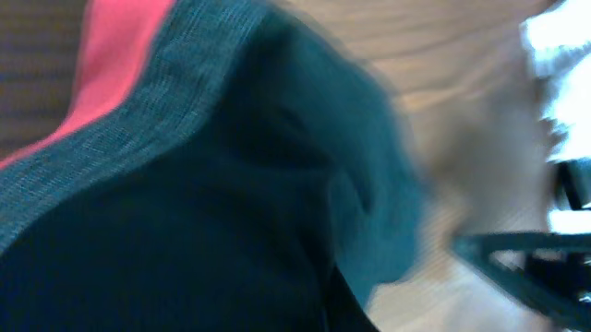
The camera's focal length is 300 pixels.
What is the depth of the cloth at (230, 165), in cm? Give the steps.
Real size: about 24.3 cm
Edge pixels: (6, 164), (410, 166)
Size in the image = sqrt((410 - 6)^2 + (166 - 164)^2) = 404 px
Distance = focal length * real size / size in the image = 300 * 24.3 / 404 = 18.0 cm
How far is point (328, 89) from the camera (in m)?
0.201
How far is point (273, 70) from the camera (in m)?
0.184
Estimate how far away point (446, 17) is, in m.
0.263
